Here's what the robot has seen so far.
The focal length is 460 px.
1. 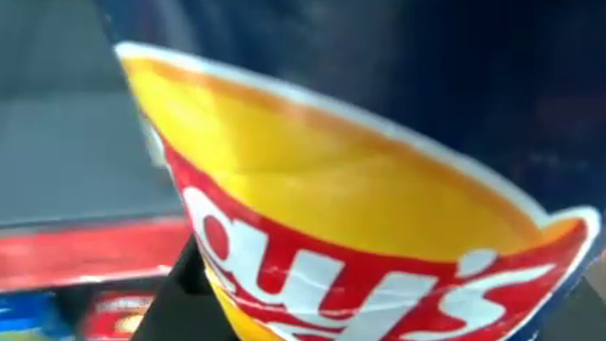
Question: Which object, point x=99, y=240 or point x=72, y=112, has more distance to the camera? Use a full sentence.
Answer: Depth comparison of point x=99, y=240 and point x=72, y=112: the farther is point x=72, y=112.

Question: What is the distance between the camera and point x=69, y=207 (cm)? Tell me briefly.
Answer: The estimated depth of point x=69, y=207 from the camera is 32.5cm.

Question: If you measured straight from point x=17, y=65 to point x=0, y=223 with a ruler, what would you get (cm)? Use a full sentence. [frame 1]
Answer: The vector from point x=17, y=65 to point x=0, y=223 has a length of 16.3cm.

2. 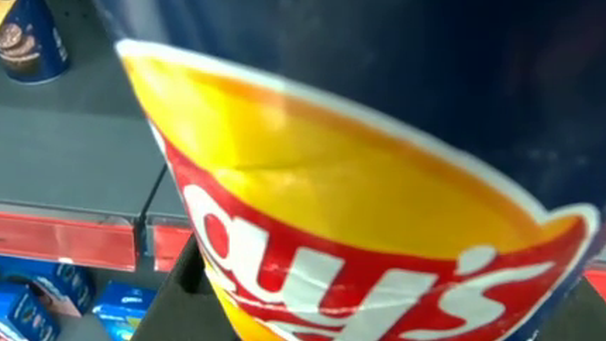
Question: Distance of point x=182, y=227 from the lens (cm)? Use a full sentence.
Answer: From where the picture was taken, point x=182, y=227 is about 38.3cm away.

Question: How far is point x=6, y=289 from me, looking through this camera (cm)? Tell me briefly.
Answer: The photo places point x=6, y=289 at a depth of 64.2cm.

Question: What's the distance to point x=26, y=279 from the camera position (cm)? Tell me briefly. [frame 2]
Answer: Along the camera's viewing axis, point x=26, y=279 is 67.6cm out.

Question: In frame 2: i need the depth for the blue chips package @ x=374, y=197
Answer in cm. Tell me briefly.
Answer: The camera depth at the blue chips package @ x=374, y=197 is 4.7cm.

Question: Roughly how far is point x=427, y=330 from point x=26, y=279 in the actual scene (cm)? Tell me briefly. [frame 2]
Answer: The straight-line distance between point x=427, y=330 and point x=26, y=279 is 74.7cm.

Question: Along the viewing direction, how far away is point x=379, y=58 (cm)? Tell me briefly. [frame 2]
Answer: Point x=379, y=58 is at a depth of 3.7cm.

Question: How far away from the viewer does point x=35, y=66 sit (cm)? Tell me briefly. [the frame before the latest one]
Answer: Point x=35, y=66 is at a depth of 41.0cm.

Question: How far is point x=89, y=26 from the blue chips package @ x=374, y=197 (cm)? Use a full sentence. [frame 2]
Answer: distance from point x=89, y=26 to the blue chips package @ x=374, y=197 is roughly 62.3cm

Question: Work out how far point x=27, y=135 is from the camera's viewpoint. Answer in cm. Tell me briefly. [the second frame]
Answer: The z-distance from the camera to point x=27, y=135 is 45.2cm.

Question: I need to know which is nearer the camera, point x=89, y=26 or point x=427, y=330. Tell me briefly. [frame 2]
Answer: Depth-wise, of point x=89, y=26 and point x=427, y=330, the nearer is point x=427, y=330.

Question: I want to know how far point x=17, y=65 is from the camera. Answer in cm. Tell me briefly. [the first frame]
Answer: The depth of point x=17, y=65 is 41.0cm.

